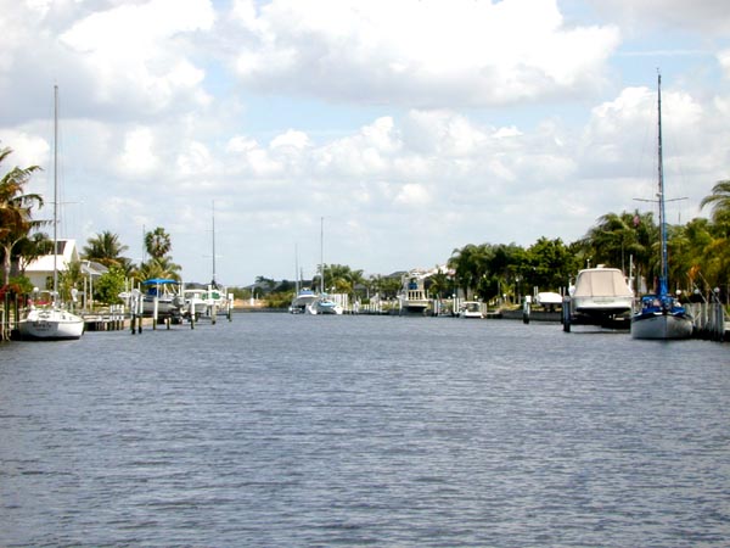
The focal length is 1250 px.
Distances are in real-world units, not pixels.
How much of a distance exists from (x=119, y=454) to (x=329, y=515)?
8.07m

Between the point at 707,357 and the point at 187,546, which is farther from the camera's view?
the point at 707,357

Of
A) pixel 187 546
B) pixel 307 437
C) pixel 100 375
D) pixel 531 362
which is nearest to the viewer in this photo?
pixel 187 546

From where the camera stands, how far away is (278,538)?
19.1m

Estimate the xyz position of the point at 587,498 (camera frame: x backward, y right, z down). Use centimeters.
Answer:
(-2222, 393, 398)

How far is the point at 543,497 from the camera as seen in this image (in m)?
22.4

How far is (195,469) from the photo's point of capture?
83.0ft

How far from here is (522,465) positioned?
25781 millimetres

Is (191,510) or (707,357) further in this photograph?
(707,357)

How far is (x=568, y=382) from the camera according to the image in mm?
47031

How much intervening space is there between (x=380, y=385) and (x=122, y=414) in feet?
42.5

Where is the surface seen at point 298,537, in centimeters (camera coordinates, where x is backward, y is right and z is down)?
(-1914, -101, 402)

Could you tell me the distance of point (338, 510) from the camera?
834 inches

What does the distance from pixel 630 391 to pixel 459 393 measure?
5971mm

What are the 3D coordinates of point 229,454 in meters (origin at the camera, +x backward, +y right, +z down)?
(-27.22, -2.94, 3.92)

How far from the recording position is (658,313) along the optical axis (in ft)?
257

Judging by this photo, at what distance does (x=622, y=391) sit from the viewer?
1692 inches

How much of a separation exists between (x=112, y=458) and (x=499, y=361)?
3805 cm

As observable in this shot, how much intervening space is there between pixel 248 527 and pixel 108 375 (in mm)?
32253

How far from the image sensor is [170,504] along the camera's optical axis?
21625mm

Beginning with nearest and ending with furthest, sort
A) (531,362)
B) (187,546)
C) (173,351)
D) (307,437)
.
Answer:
(187,546) < (307,437) < (531,362) < (173,351)

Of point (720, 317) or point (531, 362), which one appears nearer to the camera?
point (531, 362)

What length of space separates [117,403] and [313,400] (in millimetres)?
6071
